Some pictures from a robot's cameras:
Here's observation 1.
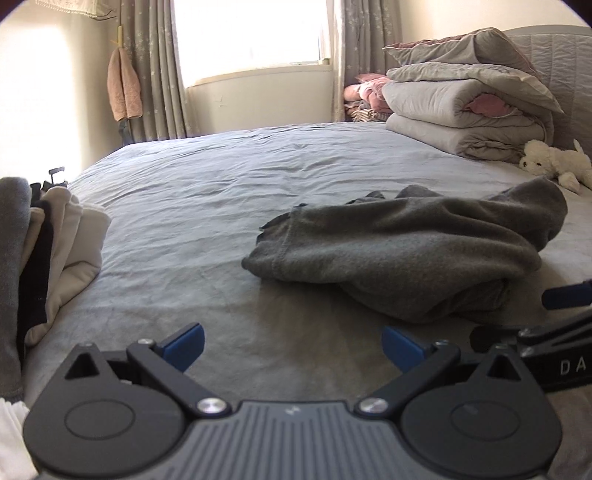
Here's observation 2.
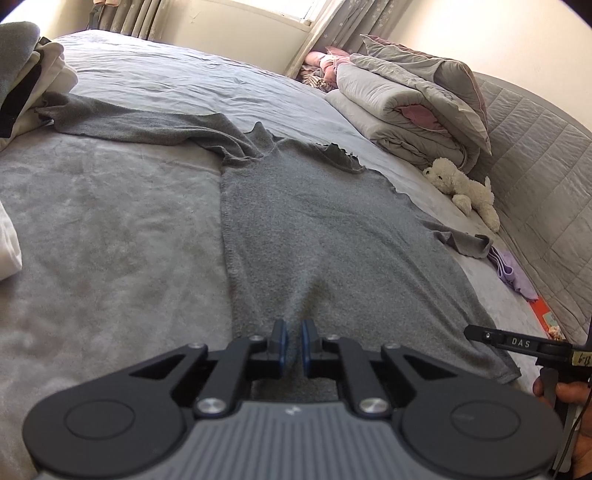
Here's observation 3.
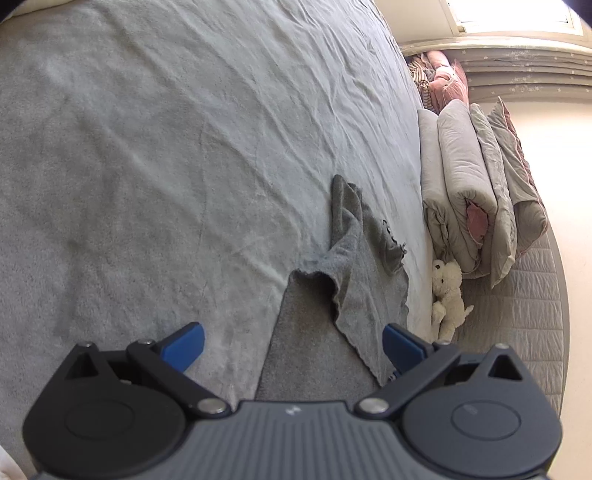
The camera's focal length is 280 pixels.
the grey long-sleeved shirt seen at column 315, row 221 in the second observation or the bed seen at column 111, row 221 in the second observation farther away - The grey long-sleeved shirt
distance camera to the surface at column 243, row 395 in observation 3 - 6.9 inches
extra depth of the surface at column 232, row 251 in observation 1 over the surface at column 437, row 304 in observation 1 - 5.0 inches
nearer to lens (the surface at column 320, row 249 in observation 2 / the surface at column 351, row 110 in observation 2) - The surface at column 320, row 249 in observation 2
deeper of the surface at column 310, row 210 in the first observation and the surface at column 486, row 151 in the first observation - The surface at column 486, row 151 in the first observation
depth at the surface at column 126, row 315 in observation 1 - 7.9 inches
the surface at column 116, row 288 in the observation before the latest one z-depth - 5.8 inches
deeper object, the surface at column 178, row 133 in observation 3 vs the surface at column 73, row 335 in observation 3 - The surface at column 178, row 133 in observation 3
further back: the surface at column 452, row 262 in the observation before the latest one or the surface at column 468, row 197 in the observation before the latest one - The surface at column 468, row 197 in the observation before the latest one
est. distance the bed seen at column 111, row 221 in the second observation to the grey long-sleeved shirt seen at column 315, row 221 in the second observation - 8.0 inches
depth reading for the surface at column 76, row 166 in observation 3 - 3.7 inches
